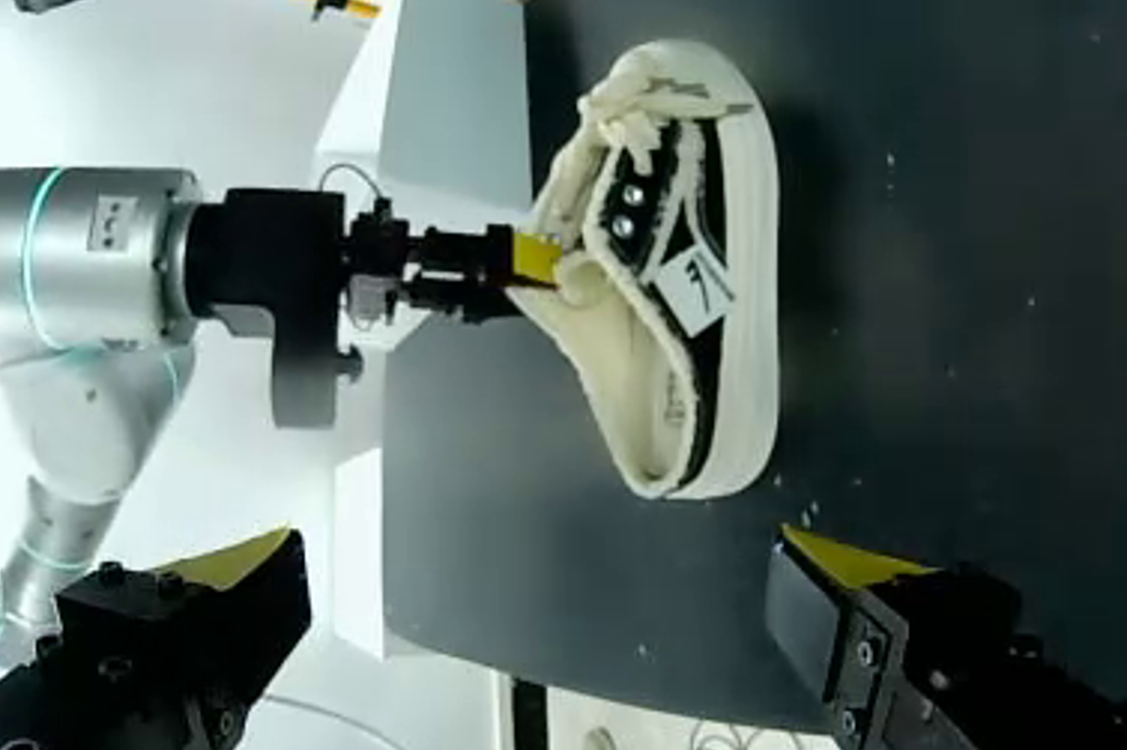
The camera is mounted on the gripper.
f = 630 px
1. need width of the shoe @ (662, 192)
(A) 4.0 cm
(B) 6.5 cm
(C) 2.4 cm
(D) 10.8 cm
D
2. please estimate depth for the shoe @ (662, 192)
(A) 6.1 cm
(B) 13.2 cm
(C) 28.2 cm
C
